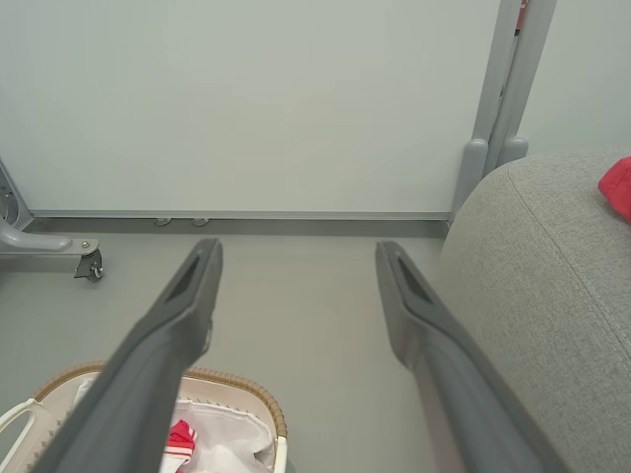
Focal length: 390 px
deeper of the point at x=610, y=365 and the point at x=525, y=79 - the point at x=525, y=79
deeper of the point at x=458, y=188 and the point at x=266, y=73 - the point at x=458, y=188
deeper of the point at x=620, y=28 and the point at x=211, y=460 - the point at x=620, y=28
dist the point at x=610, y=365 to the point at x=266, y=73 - 58.1 centimetres
